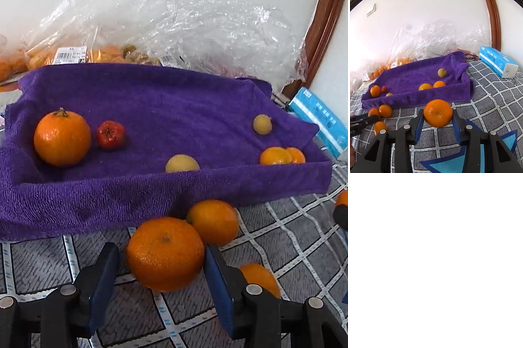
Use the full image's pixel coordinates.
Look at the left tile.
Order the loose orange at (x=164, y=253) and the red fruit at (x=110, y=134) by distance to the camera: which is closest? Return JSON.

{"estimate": "loose orange"}

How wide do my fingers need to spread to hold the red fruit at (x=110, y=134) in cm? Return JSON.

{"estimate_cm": 2.3}

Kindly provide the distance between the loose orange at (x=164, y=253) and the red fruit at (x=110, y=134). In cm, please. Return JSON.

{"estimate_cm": 10.4}

